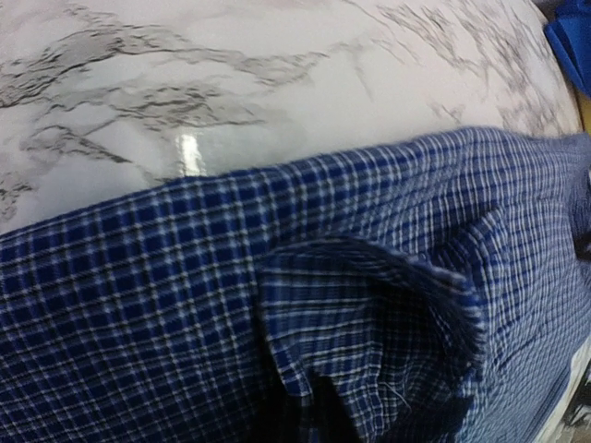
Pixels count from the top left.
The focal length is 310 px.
The photo places the spot at pixel (327, 149) at a depth of 108mm.
Relative to the camera, the spot at pixel (480, 152) sits at a depth of 124mm.
The cloth @ (369, 305) appears at a camera distance of 101mm.
distance from the cloth @ (369, 305) to the spot at pixel (262, 197) is roughly 51mm
The distance between the lens and the spot at pixel (262, 197) is 83mm.
The distance from the camera to the spot at pixel (507, 197) is 131mm.
